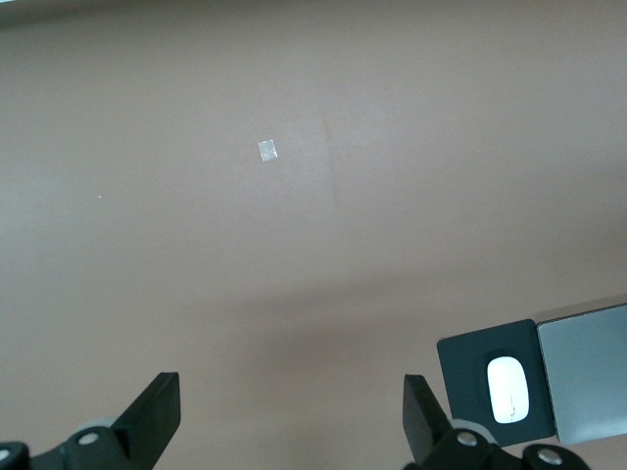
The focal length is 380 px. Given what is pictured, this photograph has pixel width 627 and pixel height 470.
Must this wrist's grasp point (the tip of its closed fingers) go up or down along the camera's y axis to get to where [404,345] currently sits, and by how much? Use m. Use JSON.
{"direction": "down", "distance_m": 0.110}

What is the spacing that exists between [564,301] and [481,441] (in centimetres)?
61.3

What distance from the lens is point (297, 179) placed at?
594mm

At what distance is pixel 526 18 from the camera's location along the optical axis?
0.563 m

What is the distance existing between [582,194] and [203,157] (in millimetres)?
596

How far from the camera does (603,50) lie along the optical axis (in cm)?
56.6

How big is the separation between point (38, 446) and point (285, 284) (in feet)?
1.670

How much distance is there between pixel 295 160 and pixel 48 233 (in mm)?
417

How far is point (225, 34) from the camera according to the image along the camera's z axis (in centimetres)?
57.4

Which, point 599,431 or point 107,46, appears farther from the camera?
point 599,431

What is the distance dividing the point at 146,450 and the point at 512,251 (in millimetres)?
603

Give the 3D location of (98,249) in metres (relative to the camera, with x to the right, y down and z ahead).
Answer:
(-0.352, 0.016, 0.609)

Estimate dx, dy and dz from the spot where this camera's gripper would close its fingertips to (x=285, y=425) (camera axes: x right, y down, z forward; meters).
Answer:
(-0.042, 0.250, 0.468)

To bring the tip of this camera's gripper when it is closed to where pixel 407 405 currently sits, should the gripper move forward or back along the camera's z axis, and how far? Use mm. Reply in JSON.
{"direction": "back", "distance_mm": 20}

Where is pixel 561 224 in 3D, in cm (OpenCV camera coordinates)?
(38.6, -2.3, 59.3)

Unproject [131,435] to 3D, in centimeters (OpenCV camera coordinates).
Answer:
(-5.6, 6.0, 11.4)

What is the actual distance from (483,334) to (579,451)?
262 mm

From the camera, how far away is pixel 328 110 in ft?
1.911

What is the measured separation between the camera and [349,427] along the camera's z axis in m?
0.631

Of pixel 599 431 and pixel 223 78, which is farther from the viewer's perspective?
pixel 599 431

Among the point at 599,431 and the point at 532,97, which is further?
the point at 599,431

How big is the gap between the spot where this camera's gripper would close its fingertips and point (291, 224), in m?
0.446

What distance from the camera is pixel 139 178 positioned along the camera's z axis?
59.8 centimetres

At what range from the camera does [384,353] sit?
0.618 meters

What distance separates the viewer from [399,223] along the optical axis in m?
0.598
